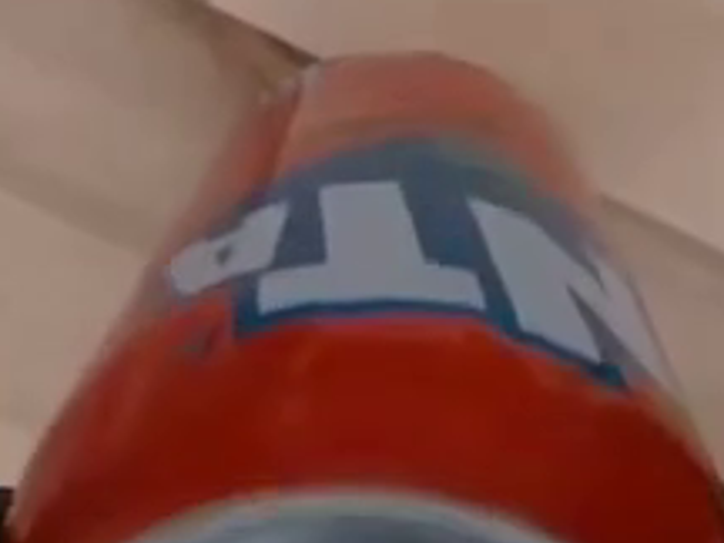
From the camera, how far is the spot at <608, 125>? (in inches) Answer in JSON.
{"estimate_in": 7.1}
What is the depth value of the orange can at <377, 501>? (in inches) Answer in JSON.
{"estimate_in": 3.0}
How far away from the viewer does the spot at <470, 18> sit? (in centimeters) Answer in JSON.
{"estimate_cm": 17.6}
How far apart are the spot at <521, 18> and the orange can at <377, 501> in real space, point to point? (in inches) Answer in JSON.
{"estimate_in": 4.6}
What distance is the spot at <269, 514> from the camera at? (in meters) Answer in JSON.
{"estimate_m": 0.076}
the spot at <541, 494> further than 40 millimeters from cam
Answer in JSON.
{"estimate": true}
